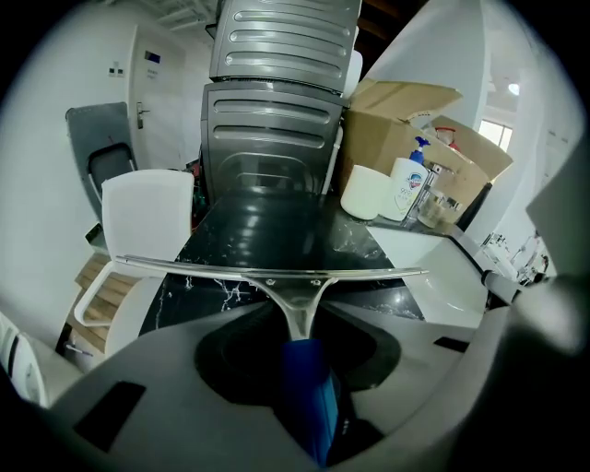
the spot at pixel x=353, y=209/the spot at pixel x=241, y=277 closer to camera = the spot at pixel x=241, y=277
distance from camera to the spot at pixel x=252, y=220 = 21.3 centimetres
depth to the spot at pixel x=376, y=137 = 34.9 centimetres
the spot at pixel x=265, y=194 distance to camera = 28.9 centimetres
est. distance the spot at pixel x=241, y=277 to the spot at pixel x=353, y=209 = 24.8 centimetres
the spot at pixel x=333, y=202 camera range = 31.7 centimetres
